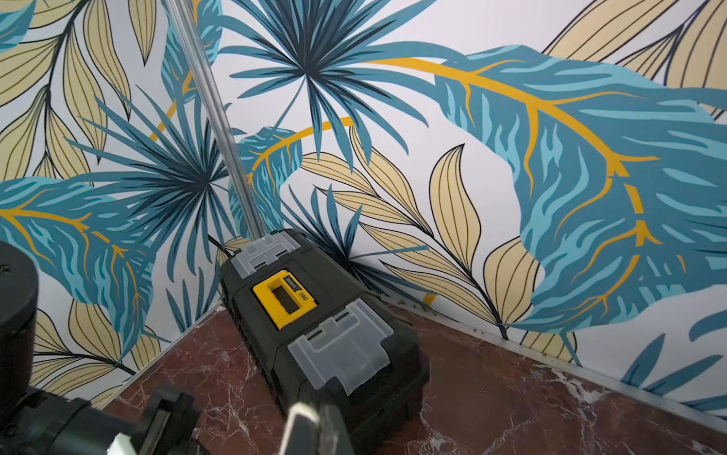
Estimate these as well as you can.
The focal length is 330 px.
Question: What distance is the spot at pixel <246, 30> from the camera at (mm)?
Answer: Approx. 627 mm

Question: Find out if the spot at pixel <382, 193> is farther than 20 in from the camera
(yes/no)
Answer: Yes

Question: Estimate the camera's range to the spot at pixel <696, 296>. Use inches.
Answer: Approx. 18.9 in

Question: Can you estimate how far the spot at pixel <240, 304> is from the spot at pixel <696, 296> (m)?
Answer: Approx. 0.638 m

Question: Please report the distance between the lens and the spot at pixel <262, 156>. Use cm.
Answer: Approx. 78.5 cm

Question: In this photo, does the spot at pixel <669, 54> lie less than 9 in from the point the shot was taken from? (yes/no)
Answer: No

